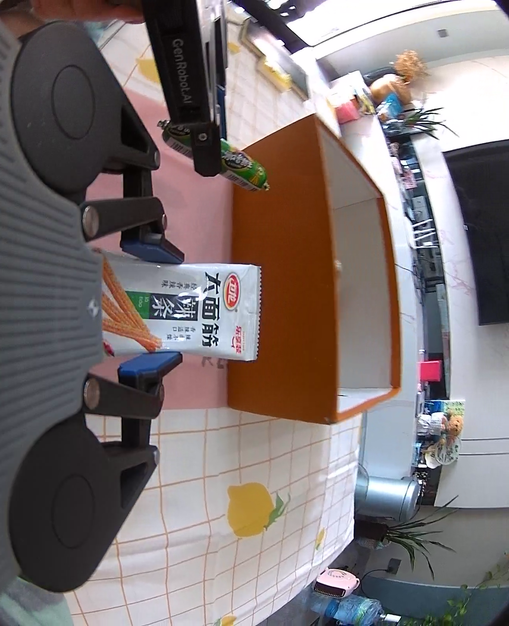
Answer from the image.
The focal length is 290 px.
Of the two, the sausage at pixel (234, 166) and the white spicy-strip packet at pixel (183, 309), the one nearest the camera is the white spicy-strip packet.
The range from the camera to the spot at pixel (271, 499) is 30.6 centimeters.
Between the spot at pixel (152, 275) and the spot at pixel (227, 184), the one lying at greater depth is the spot at pixel (227, 184).
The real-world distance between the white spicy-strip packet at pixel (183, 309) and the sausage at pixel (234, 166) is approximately 11.0 centimeters.
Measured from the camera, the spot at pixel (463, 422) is 130.2 centimeters away.
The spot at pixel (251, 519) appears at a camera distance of 27.7 centimeters.
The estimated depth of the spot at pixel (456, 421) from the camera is 129.1 centimeters.
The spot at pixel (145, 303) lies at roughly 12.7 centimeters from the camera.
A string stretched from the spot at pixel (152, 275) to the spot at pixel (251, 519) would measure 30.1 centimeters.
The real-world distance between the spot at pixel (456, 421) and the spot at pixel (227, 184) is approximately 178.2 centimeters.
